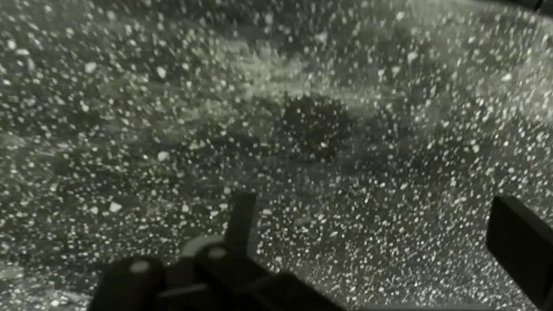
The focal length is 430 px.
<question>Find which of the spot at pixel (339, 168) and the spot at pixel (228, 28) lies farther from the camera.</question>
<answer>The farther one is the spot at pixel (339, 168).</answer>
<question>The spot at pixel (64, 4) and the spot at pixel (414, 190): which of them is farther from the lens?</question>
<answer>The spot at pixel (414, 190) is the more distant one.</answer>
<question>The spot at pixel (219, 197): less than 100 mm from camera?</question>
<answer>no</answer>
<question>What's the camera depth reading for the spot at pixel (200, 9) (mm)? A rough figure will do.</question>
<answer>168 mm.</answer>
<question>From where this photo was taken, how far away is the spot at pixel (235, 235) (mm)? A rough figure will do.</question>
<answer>About 126 mm.</answer>
